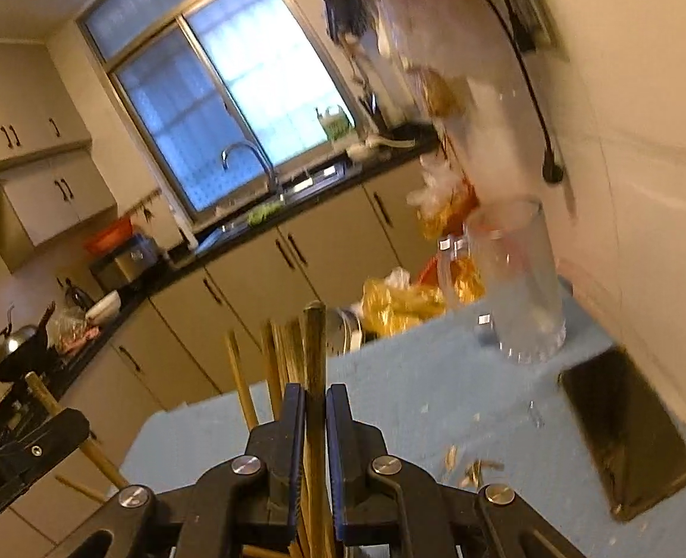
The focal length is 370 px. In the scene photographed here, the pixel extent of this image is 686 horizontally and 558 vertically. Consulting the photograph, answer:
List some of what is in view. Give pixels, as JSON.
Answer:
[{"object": "dark flat phone-like slab", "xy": [625, 424]}, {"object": "dark chopstick", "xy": [316, 348]}]

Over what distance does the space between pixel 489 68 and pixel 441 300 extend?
0.525 meters

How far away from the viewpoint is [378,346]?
18.90 inches

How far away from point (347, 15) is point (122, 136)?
143.4 centimetres

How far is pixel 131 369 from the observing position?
1.254 m

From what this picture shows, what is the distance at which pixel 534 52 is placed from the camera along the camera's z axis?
0.375m

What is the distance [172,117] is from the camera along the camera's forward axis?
183.2cm

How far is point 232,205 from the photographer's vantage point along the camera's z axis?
194.5 centimetres

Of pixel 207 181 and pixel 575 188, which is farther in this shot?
pixel 207 181

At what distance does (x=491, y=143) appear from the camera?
2.469 ft

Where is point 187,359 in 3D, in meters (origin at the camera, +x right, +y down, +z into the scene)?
(-0.748, 0.389, 1.630)

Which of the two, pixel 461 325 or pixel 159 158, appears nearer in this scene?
pixel 461 325

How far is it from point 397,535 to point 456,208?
1.132 meters

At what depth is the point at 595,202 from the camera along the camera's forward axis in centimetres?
42.2

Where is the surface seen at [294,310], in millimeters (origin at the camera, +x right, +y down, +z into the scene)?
(-204, 134, 1546)

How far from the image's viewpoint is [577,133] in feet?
1.283

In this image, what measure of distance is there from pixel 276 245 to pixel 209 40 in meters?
1.323

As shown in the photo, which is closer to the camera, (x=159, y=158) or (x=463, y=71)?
(x=463, y=71)
